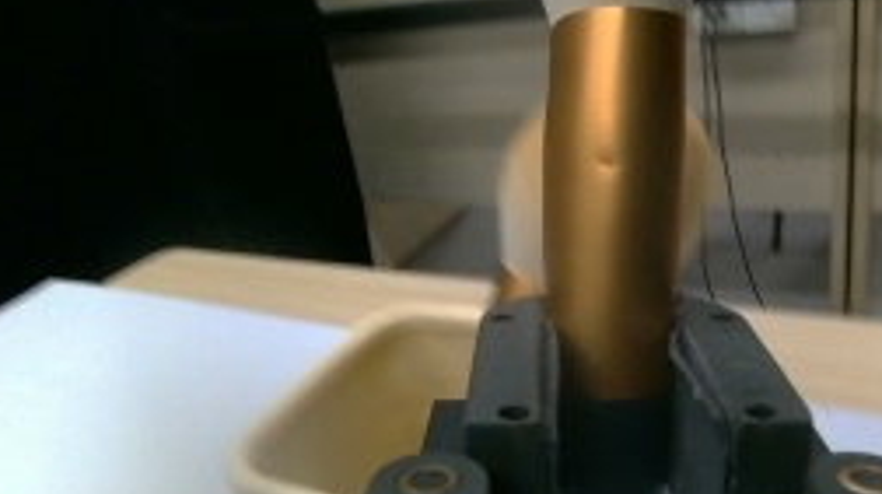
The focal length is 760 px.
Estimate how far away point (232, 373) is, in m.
0.434
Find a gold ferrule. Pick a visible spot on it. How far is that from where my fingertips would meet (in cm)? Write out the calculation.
Where the fingertips would meet: at (600, 372), depth ≈ 11.2 cm
Gold ferrule: at (617, 75), depth ≈ 9.0 cm
Ahead = object depth - fingertip depth = 9.0 - 11.2 = -2.2 cm
Right of the fingertips ≈ 0.0 cm
Down from the fingertips ≈ -3.7 cm
Distance = √(ahead² + right² + down²) = √((-2.2)² + 0.0² + (-3.7)²) = 4.3 cm
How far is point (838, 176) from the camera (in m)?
1.371
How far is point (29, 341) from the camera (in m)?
0.517
